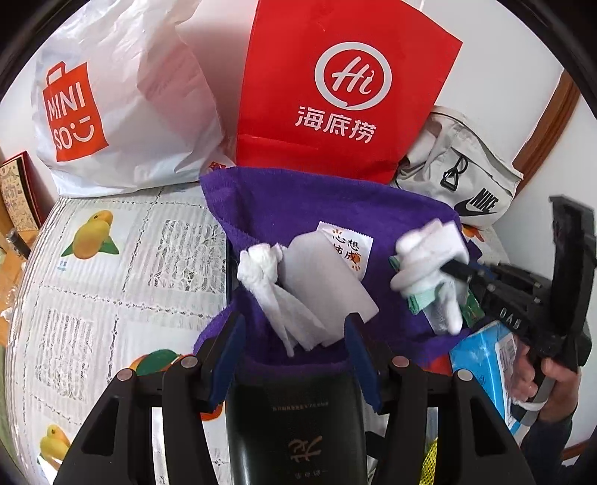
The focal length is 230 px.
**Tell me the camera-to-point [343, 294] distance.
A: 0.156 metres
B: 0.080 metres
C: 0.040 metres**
A

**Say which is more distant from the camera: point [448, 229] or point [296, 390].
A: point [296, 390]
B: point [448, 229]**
B

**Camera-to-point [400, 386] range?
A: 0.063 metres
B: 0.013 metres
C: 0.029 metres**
A

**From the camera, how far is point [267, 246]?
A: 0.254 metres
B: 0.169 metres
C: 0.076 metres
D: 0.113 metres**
B

